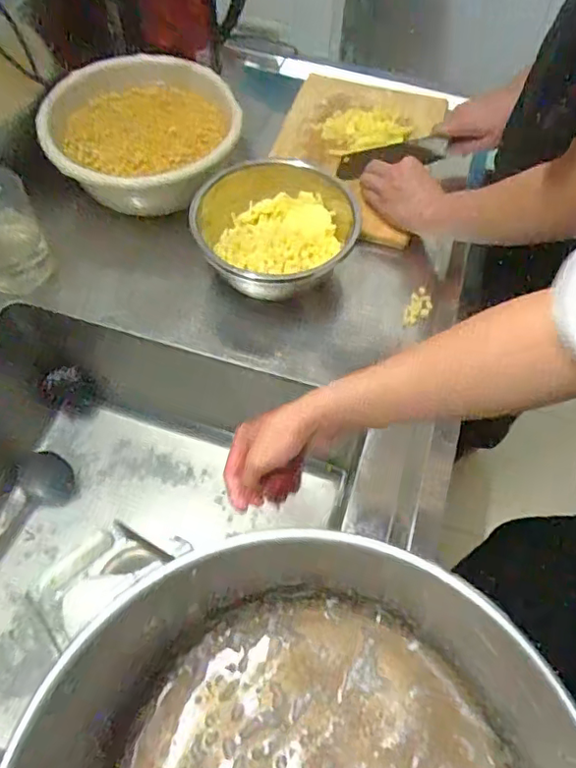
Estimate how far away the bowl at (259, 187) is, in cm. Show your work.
Opposite edges: (189, 226), (361, 226)
Actual size ≈ 23.2 cm
Size in pixels = 361 - 189 = 172 px
Focal length ≈ 580 px
Depth = focal length * actual size / size in pixels = 580 * 23.2 / 172 = 78.2 cm
